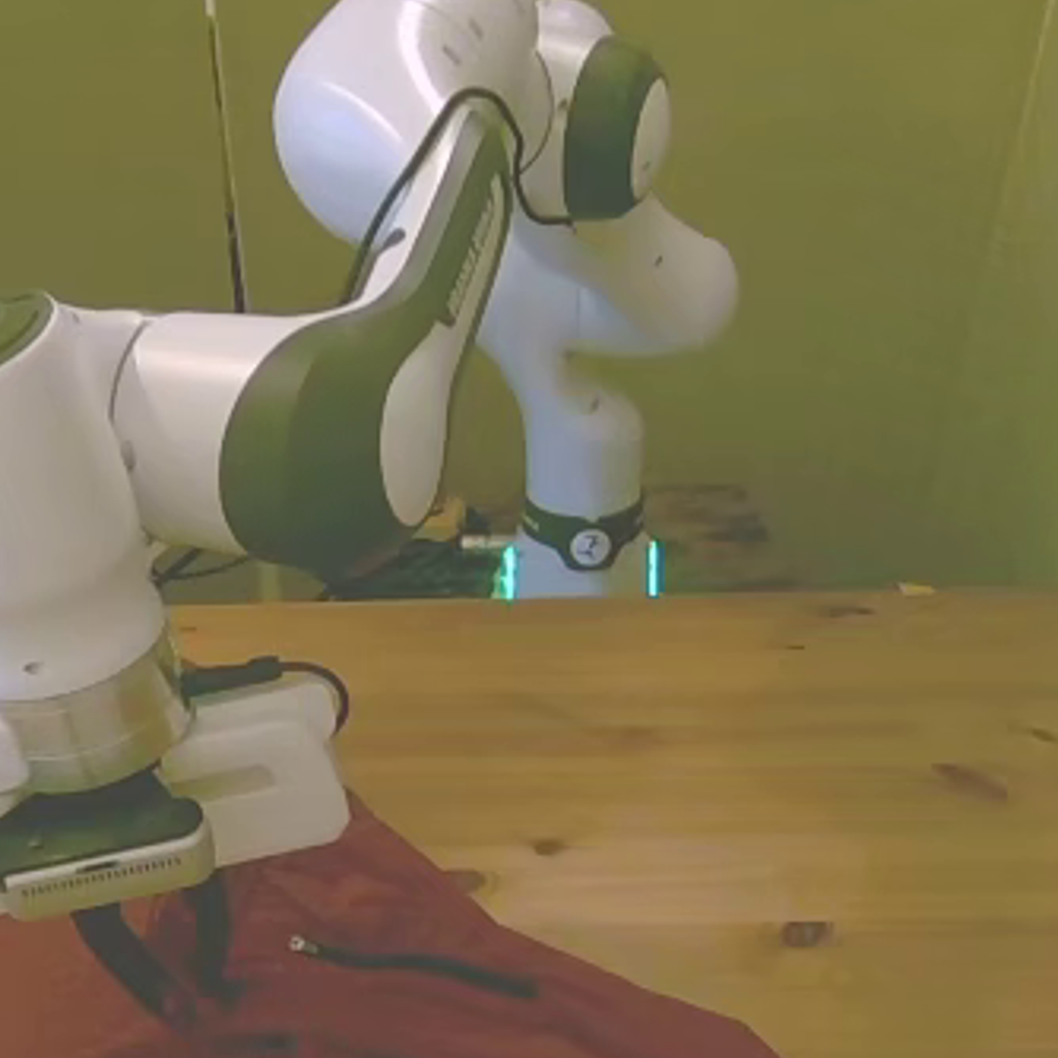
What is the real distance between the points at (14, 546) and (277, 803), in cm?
17.2
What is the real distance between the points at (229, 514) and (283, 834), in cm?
15.6
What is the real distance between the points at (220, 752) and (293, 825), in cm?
5.3
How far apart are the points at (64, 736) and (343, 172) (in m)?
0.305
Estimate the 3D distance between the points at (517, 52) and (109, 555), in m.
0.392
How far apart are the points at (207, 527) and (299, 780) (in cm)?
12.1
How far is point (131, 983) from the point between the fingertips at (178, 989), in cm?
3.1
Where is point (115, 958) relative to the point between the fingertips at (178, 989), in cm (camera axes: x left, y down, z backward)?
2.4, -2.4, 3.5
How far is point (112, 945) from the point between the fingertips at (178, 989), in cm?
5.6
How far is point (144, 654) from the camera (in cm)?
47.8
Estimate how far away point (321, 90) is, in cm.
58.0
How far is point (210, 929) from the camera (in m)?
0.587
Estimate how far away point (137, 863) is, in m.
0.547
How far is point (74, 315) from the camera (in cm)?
45.0
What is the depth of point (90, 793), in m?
0.505
